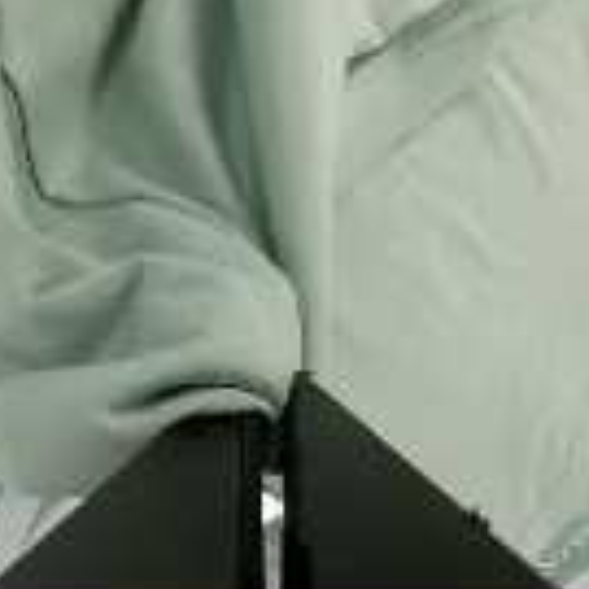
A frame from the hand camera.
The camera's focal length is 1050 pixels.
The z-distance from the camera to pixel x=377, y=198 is 36.1 centimeters.
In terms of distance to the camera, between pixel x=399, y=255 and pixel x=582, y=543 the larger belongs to pixel x=582, y=543.
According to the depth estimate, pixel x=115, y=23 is 27.4 centimeters from the camera.
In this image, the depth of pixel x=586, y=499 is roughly 49.6 centimeters.
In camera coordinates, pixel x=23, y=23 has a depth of 26.0 centimeters.
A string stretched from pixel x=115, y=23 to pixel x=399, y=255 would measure 14.3 centimeters.
